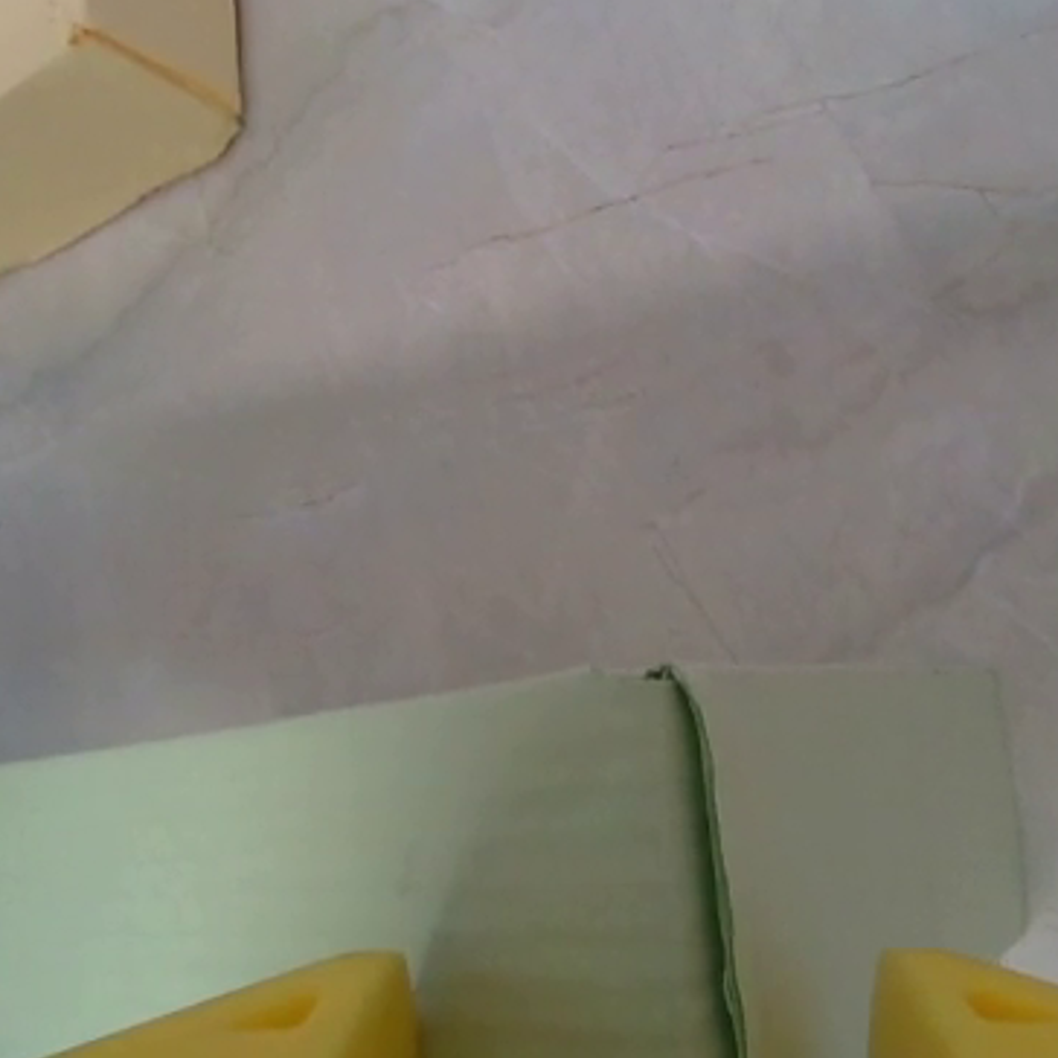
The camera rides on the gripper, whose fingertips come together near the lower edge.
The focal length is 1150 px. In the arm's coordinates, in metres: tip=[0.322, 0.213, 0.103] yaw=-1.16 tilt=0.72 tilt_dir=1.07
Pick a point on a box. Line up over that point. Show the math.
Box: at (228, 867)
Where the gripper would land: (641, 1010)
Gap right in the image: about -0.042 m
Gap up in the image: about 0.009 m
Image right, in the arm's axes = (cos(yaw), sin(yaw)) = (cos(-1.16), sin(-1.16)) = (0.399, -0.917)
Image up, in the arm's axes = (-sin(yaw), cos(yaw)) = (0.917, 0.399)
Move = gap right * image right + gap up * image up = -0.042 * (0.399, -0.917) + 0.009 * (0.917, 0.399) = (-0.009, 0.042) m
New position = tip + move = (0.322, 0.213) + (-0.009, 0.042) = (0.313, 0.255) m
Length of the move = sqrt((-0.009)^2 + 0.042^2) = 0.043 m
Lined up already (within 0.02 m)? 0.043 >= 0.02, so no
